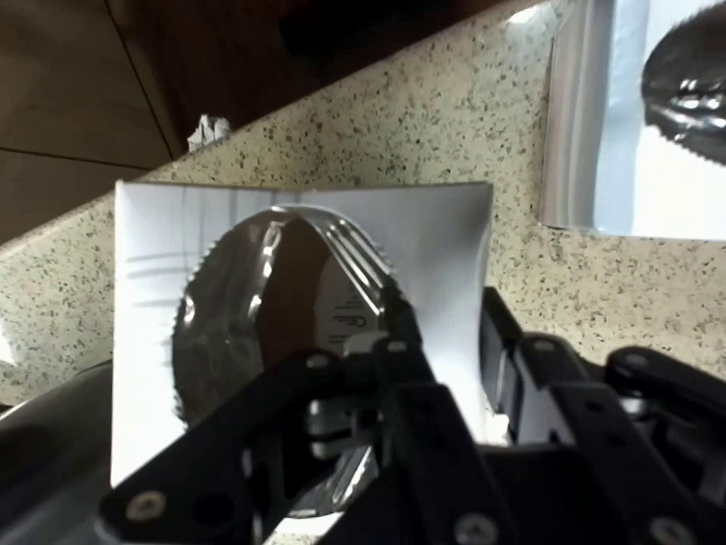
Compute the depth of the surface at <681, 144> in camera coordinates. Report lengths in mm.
approx. 209 millimetres
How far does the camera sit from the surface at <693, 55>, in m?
approx. 0.205 metres
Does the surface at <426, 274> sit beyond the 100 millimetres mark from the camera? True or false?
true
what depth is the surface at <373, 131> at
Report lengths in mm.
approx. 353 millimetres
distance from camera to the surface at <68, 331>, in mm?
approx. 403 millimetres
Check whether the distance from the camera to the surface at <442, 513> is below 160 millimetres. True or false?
true
